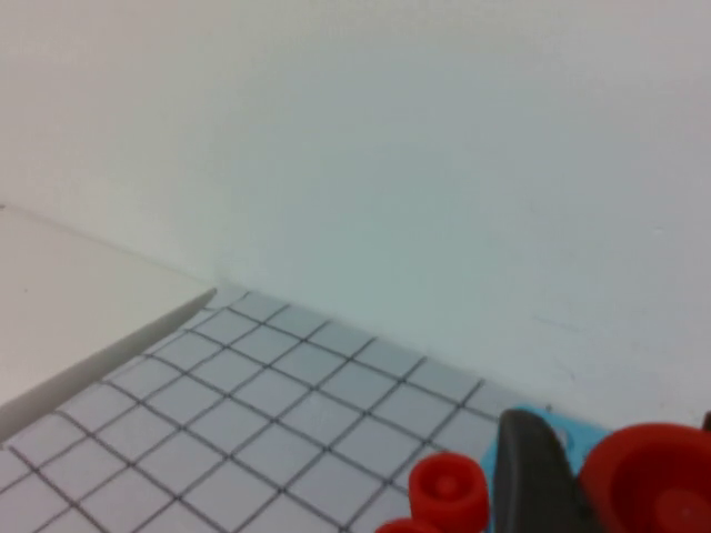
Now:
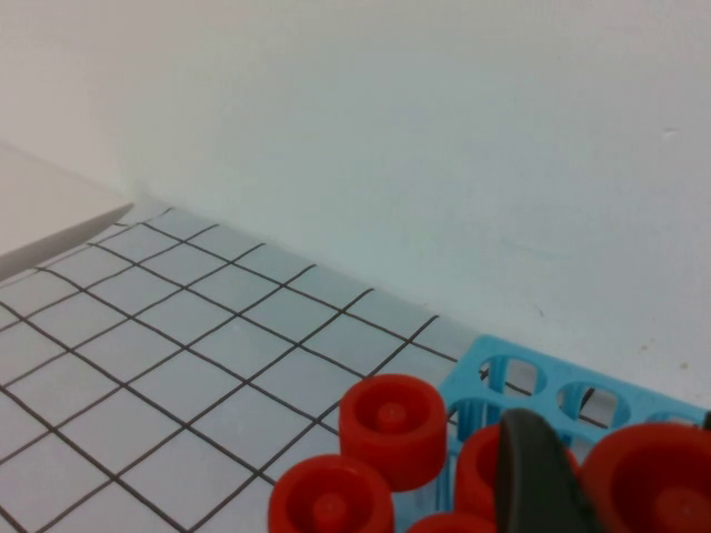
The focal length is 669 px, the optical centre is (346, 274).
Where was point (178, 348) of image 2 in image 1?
[268, 421]
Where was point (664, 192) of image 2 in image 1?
[662, 280]
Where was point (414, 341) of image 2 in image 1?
[465, 405]
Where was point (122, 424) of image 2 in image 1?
[231, 490]
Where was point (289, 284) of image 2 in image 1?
[355, 358]
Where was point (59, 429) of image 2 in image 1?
[182, 497]
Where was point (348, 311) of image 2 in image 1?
[407, 380]
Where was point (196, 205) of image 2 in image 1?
[270, 290]
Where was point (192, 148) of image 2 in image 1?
[265, 243]
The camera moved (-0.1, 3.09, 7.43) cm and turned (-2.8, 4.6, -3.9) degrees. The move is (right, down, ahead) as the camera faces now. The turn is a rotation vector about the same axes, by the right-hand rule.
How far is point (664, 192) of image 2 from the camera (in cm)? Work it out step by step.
Match in image 1: (662, 280)
Lens distortion: small
Corrected for the turn = (662, 280) rotated by (2.8, -4.6, 3.9) degrees = (599, 267)
Parallax in y = 267 - 192 = 75 px
Pixels from centre = 267 - 274 = -7 px
Depth = (focal length * move down - pixels from centre * move ahead) / parallax = (669 * 3.09 - (-7) * 7.43) / 75 = (2067.21 - (-52.01)) / 75 = 2119.22 / 75 = 28.3 cm
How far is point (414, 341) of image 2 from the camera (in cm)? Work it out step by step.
Match in image 1: (465, 405)
Lens distortion: small
Corrected for the turn = (465, 405) rotated by (2.8, -4.6, 3.9) degrees = (402, 376)
Parallax in y = 376 - 341 = 35 px
Pixels from centre = 376 - 274 = 102 px
Depth = (focal length * move down - pixels from centre * move ahead) / parallax = (669 * 3.09 - 102 * 7.43) / 35 = (2067.21 - 757.86) / 35 = 1309.35 / 35 = 37.4 cm
